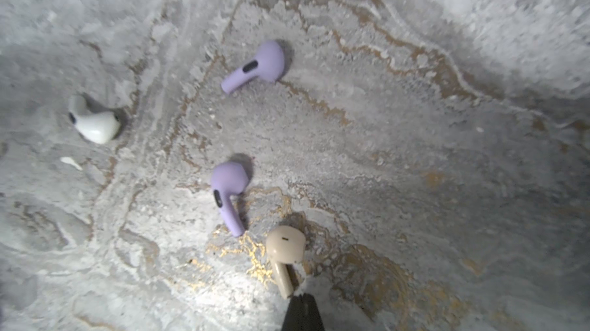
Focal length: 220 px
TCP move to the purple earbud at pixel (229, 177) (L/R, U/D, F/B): Left: 3.1 cm; up: 4.6 cm; forward: 2.7 cm
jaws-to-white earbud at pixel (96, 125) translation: Left: 9.8 cm; up: 6.3 cm; forward: 4.6 cm
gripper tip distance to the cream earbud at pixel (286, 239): 2.8 cm
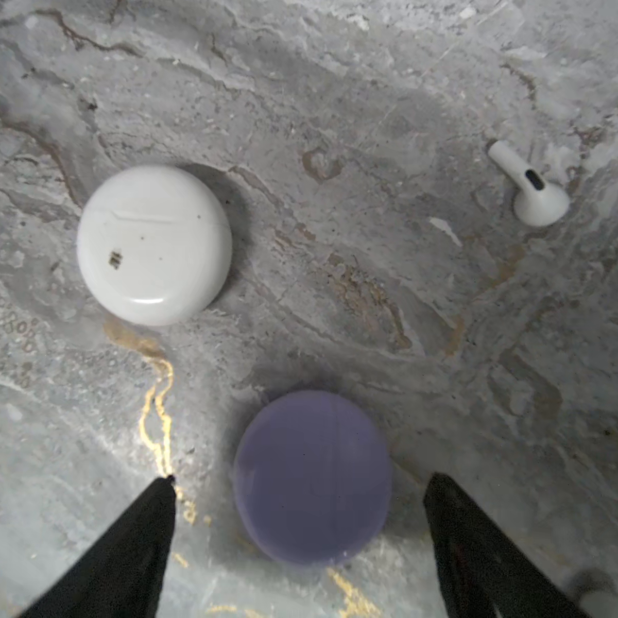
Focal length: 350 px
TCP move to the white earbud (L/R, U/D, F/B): Right: 8.1 cm; up: 6.3 cm; forward: 5.2 cm
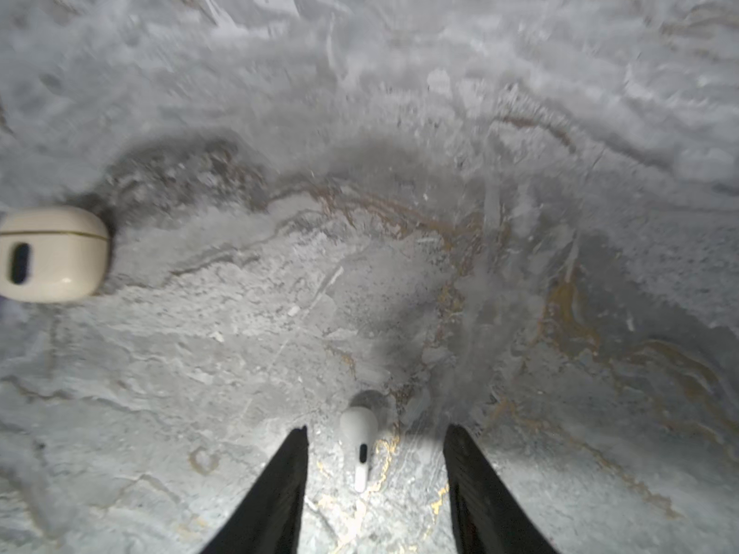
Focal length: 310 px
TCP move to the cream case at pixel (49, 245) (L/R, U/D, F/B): Left: 15.2 cm; up: 3.1 cm; forward: 7.5 cm
